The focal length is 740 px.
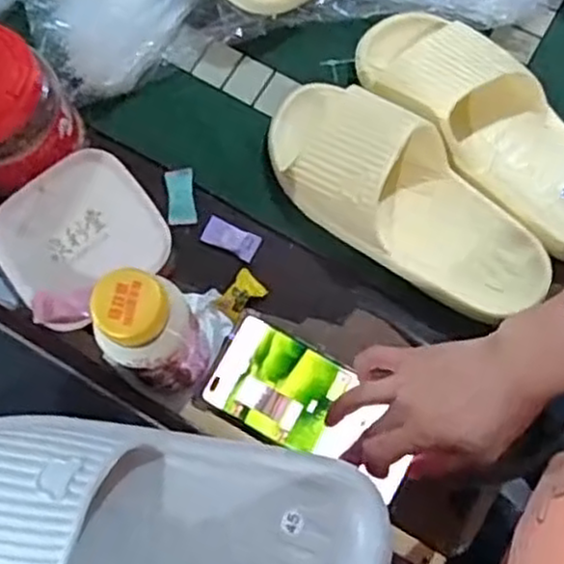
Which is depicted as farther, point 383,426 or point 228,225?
point 228,225

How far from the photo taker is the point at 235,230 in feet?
1.92

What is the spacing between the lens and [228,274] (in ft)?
1.90

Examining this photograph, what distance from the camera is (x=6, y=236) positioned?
0.53 meters

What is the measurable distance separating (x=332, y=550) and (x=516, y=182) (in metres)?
0.31

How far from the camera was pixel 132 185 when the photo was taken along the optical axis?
0.53 metres

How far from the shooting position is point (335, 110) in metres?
0.57

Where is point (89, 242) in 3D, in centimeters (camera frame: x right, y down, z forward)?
(-13.7, -2.9, 52.6)

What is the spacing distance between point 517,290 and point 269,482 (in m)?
0.24

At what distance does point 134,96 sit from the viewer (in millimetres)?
603

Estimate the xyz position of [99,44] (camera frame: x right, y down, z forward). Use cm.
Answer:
(-14.8, -19.4, 59.2)

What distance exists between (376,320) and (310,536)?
193mm

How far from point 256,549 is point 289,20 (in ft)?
1.36

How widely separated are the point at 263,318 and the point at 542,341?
206mm

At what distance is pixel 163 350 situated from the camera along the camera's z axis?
431mm

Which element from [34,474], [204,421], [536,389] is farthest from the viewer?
[204,421]

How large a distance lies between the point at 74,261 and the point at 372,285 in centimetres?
22.5

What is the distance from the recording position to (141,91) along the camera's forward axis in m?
0.60

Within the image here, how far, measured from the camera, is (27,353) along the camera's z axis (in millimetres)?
469

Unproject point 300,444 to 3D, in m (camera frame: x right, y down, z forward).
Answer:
(0.014, 0.119, 0.553)

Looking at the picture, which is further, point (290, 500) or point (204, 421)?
point (204, 421)

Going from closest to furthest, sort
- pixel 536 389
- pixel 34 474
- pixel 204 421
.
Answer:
pixel 34 474
pixel 536 389
pixel 204 421

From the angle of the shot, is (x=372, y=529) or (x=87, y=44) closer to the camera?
(x=372, y=529)
